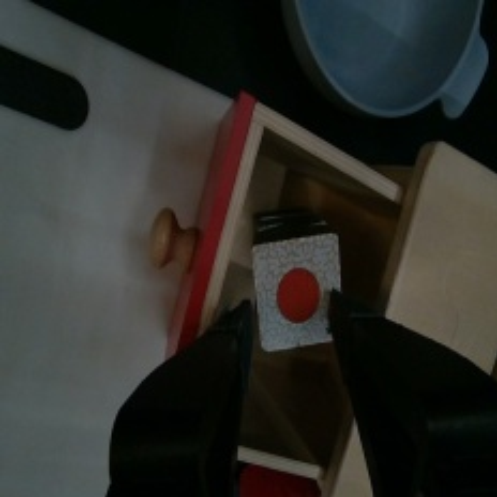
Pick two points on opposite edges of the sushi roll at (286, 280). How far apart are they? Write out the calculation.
Actual size ~ 3.7 cm
Edges: (253, 280), (339, 280)
Size in the image = 339 - 253 = 86 px
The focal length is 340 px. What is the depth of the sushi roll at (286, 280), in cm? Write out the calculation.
Depth = focal length * actual size / size in the image = 340 * 3.7 / 86 = 14.6 cm
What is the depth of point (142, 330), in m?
0.226
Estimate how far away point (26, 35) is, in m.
0.179
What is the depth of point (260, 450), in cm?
15.9
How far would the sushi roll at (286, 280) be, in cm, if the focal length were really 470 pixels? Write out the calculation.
Depth = focal length * actual size / size in the image = 470 * 3.7 / 86 = 20.2 cm
